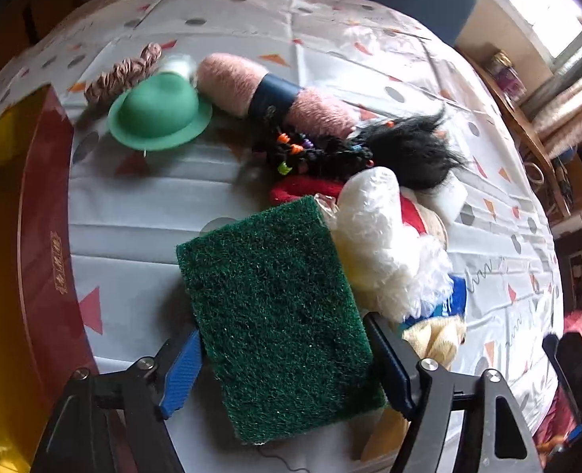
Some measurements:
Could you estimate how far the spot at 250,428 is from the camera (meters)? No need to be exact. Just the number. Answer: 0.08
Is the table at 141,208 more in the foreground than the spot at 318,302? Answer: no
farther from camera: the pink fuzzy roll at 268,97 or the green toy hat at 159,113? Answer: pink fuzzy roll
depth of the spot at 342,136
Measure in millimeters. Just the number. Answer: 154
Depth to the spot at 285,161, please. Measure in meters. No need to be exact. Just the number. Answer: 0.14
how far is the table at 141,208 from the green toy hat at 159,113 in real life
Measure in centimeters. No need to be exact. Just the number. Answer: 6
